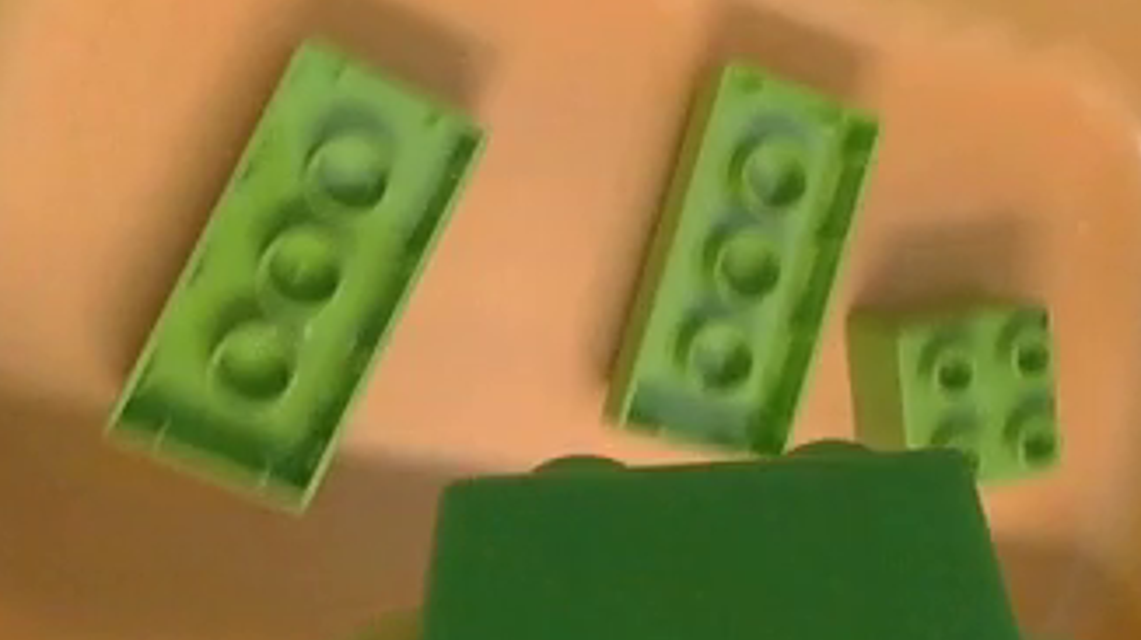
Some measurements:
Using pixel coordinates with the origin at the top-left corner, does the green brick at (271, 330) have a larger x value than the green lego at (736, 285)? no
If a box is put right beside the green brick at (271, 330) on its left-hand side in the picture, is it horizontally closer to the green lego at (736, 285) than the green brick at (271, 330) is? no
